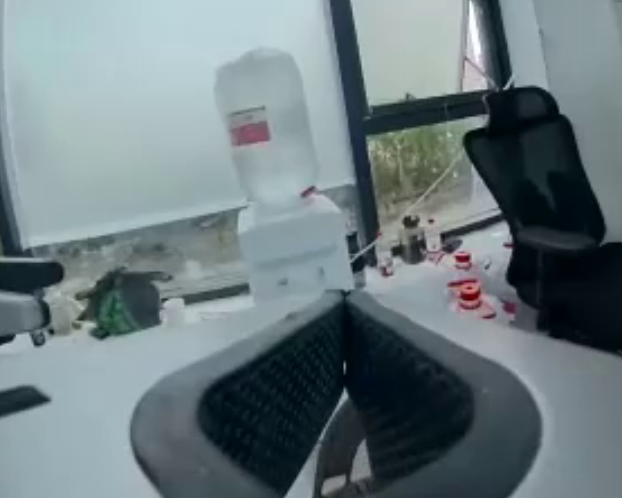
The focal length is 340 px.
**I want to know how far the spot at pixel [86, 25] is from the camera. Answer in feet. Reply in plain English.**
In this image, the depth of the spot at pixel [86, 25] is roughly 3.8 feet.

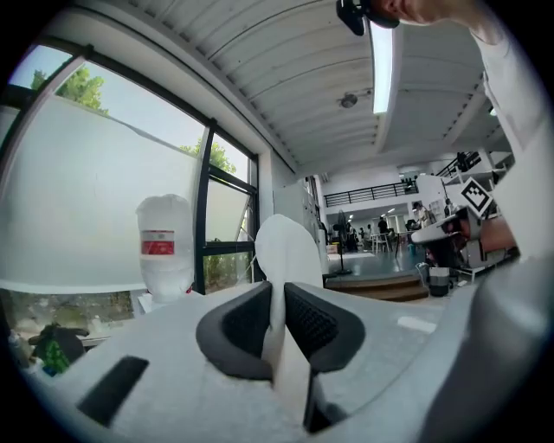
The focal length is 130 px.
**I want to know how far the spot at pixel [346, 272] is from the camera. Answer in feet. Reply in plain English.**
In this image, the depth of the spot at pixel [346, 272] is roughly 8.6 feet.

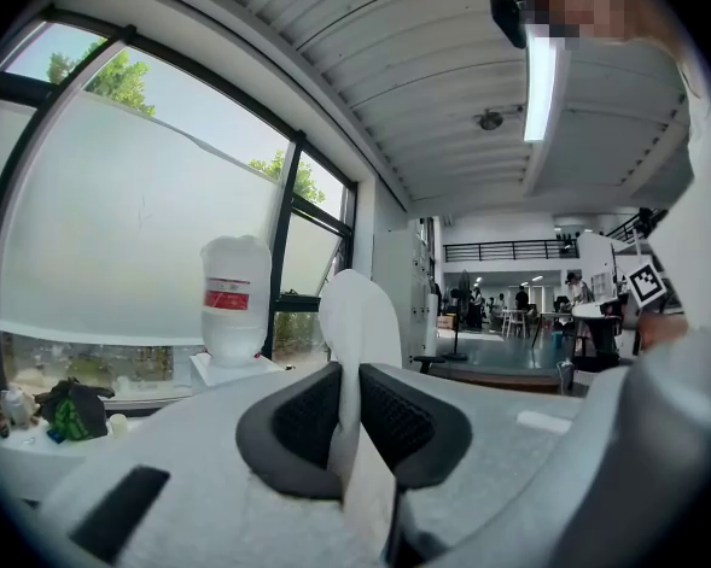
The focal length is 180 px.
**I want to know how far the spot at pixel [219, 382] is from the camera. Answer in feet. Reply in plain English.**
In this image, the depth of the spot at pixel [219, 382] is roughly 1.4 feet.

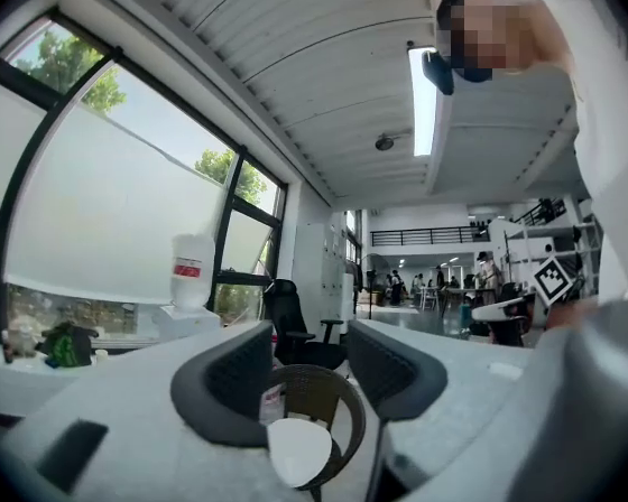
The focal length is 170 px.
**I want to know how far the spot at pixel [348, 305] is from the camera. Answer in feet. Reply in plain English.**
In this image, the depth of the spot at pixel [348, 305] is roughly 9.2 feet.

